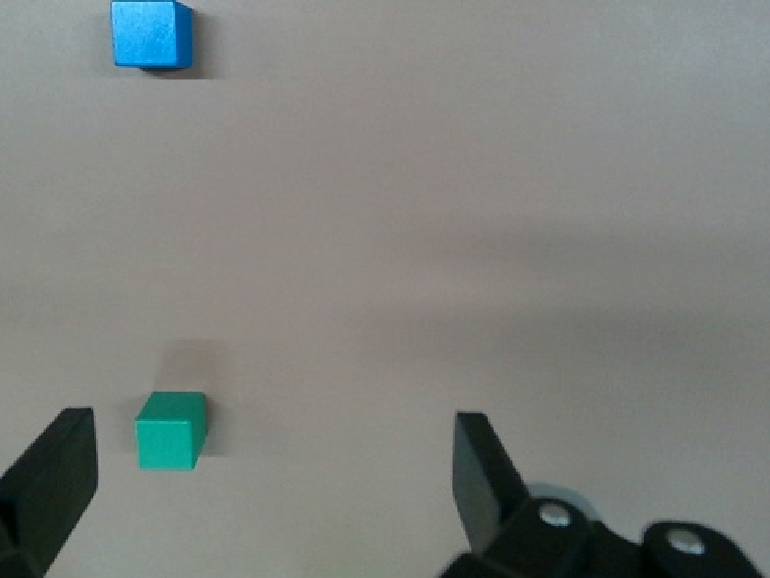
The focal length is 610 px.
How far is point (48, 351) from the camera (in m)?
0.565
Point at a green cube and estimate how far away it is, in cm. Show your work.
Pixel: (172, 416)
Opposite edges: (170, 392), (170, 468)
Size in the image = 468 - 392 = 76 px
True size ~ 6.5 cm
Distance from the camera = focal length * true size / size in the image = 610 * 6.5 / 76 = 52.2 cm
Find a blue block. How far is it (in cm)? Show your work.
Pixel: (151, 29)
Opposite edges: (114, 33), (192, 33)
Size in the image = 192 - 114 = 78 px
True size ~ 6.1 cm
Distance from the camera = focal length * true size / size in the image = 610 * 6.1 / 78 = 47.7 cm
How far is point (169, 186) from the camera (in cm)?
53.0
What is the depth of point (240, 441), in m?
0.579
